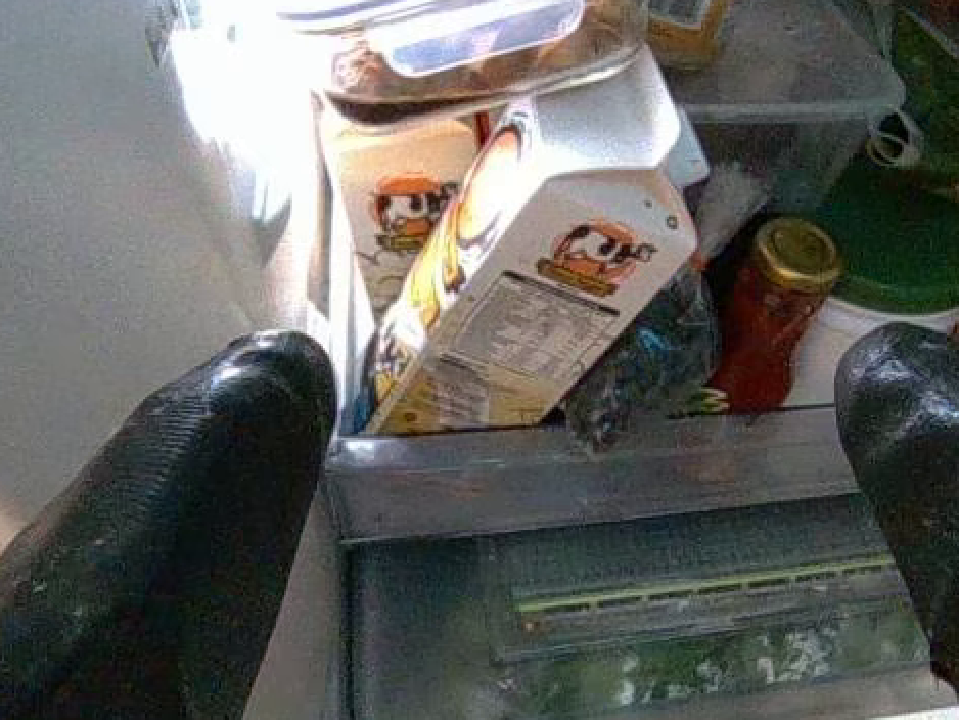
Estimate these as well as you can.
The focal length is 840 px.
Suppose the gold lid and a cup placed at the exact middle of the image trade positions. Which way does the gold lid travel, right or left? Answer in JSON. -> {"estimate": "left"}
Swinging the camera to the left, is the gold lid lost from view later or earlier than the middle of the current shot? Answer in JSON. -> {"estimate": "earlier"}
